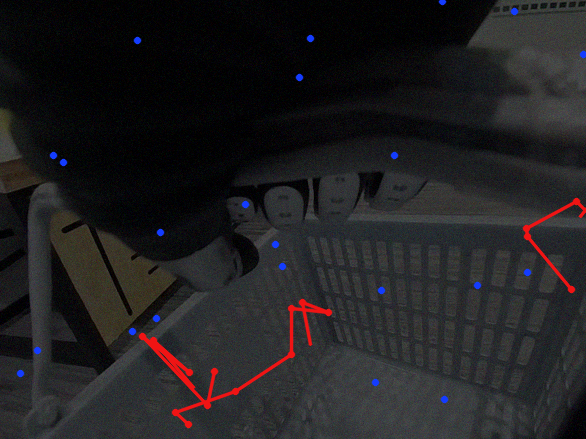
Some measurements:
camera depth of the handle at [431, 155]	5.9 centimetres
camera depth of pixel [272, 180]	7.7 centimetres
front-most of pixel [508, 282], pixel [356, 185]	pixel [356, 185]
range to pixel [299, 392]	33.3 centimetres
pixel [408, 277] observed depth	27.2 centimetres
